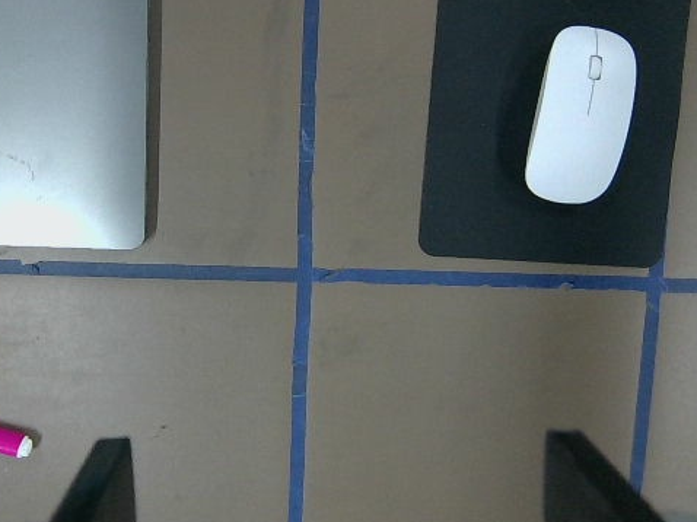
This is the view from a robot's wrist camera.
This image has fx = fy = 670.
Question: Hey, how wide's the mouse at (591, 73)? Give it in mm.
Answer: ~60 millimetres

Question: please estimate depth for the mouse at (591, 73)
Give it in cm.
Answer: ~42.1 centimetres

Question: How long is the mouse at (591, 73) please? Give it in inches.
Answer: ~4.4 inches

